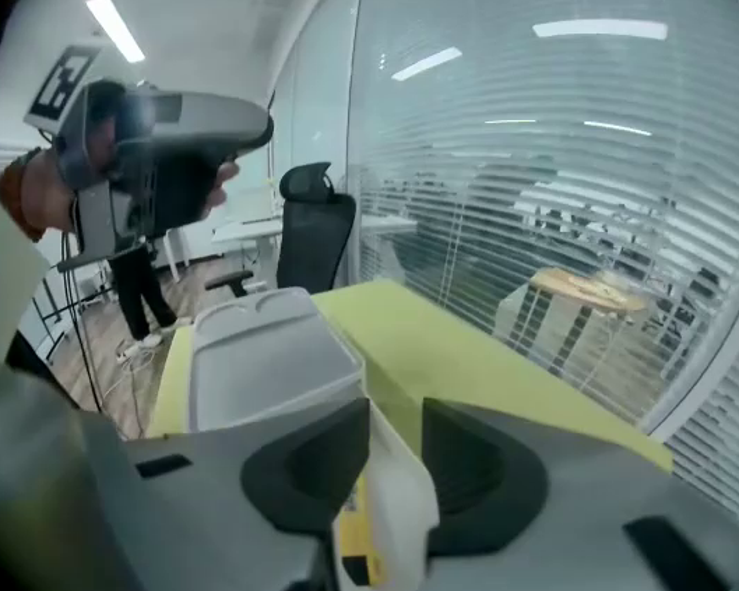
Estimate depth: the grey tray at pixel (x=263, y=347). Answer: Around 250mm
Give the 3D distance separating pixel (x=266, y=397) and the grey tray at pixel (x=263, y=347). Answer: Around 78mm
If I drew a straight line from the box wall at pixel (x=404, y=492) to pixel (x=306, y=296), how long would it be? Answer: Around 314mm
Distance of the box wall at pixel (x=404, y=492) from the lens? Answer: Around 162mm
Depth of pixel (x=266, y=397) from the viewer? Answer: Around 187mm
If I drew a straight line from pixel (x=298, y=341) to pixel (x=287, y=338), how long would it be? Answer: Around 17mm
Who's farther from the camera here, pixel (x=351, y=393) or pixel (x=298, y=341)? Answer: Pixel (x=298, y=341)
